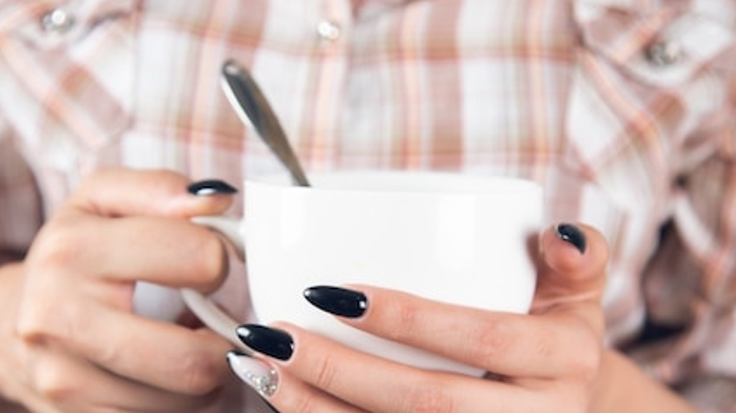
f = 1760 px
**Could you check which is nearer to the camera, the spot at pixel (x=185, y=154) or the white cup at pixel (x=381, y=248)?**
Closer: the white cup at pixel (x=381, y=248)

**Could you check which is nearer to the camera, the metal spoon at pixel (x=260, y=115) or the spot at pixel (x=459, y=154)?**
Closer: the metal spoon at pixel (x=260, y=115)

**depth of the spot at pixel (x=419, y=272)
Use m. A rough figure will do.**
0.54 m, roughly.

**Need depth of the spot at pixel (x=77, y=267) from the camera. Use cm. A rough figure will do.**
I'd say 60 cm.

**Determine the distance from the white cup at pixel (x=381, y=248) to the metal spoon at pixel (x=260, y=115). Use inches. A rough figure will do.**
Best guess: 4 in.

